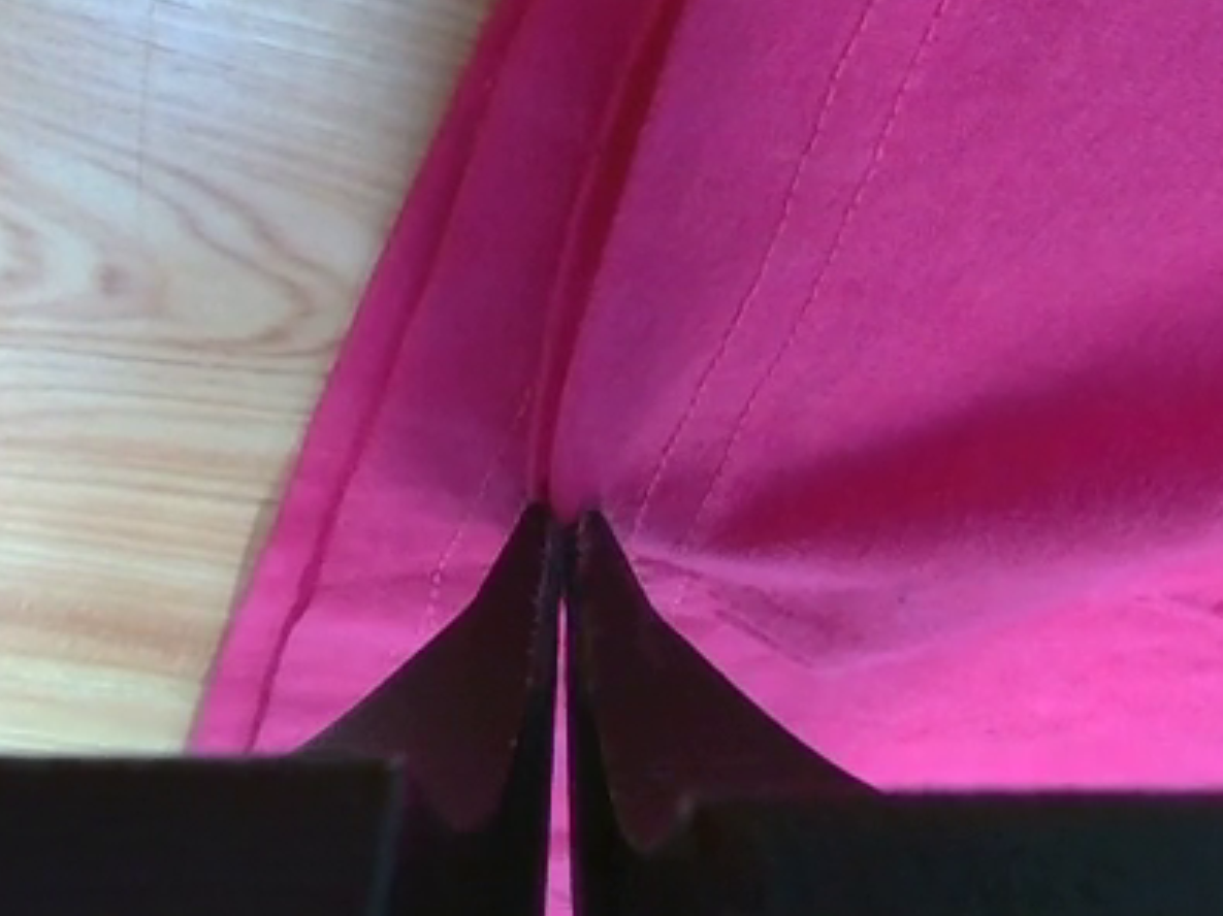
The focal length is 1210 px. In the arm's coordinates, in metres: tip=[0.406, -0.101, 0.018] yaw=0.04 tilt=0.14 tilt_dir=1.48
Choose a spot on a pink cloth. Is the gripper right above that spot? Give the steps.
Pink cloth: pixel (973, 199)
Spot straight below the gripper: (563, 512)
Error right in the image ≈ 0.040 m
Error up in the image ≈ 0.048 m
Image right, in the arm's axes = (cos(yaw), sin(yaw)) = (cos(0.04), sin(0.04)) = (0.999, 0.040)
Image up, in the arm's axes = (-sin(yaw), cos(yaw)) = (-0.040, 0.999)
Move = error right × image right + error up × image up = 0.040 × (0.999, 0.040) + 0.048 × (-0.040, 0.999) = (0.038, 0.050) m
Goal = tip + move = (0.406, -0.101) + (0.038, 0.050) = (0.444, -0.051) m
Distance to move = √(0.038² + 0.050²) = 0.063 m
Lined up (within 0.02 m)? 0.063 ≥ 0.02, so no
